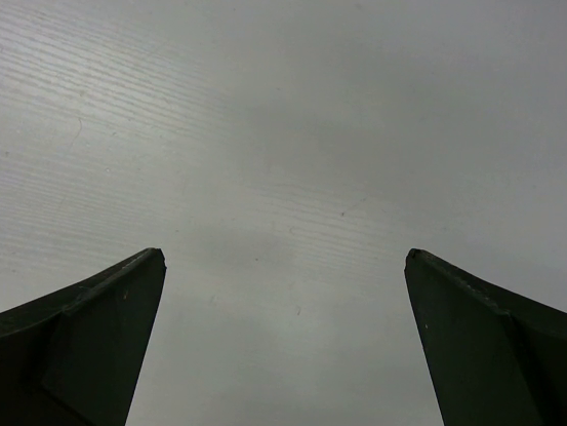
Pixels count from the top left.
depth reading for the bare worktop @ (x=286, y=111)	0.256 metres
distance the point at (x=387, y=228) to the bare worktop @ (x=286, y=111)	0.101 metres
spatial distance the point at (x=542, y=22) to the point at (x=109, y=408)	0.368 metres
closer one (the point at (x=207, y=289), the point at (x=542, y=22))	The point at (x=207, y=289)
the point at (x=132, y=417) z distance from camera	0.234 metres
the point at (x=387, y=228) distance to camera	0.268 metres
